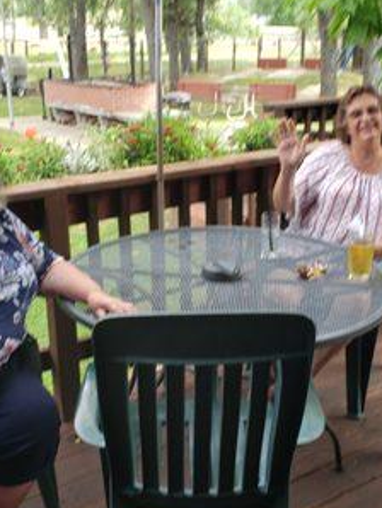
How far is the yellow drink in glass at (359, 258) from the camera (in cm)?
190.1
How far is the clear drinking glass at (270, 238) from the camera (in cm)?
212.3
